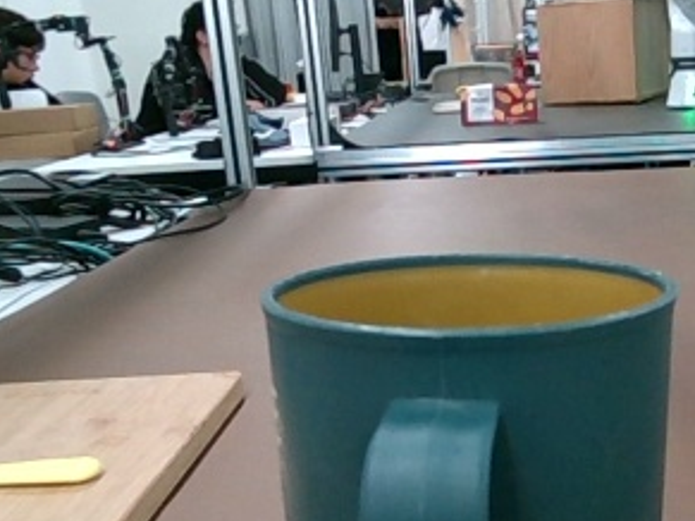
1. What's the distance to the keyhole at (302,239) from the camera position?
I don't see any keyhole in this image.
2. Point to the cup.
(469,488)
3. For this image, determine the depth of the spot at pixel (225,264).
about 42.3 in
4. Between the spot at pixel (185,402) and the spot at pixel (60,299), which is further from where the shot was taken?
the spot at pixel (60,299)
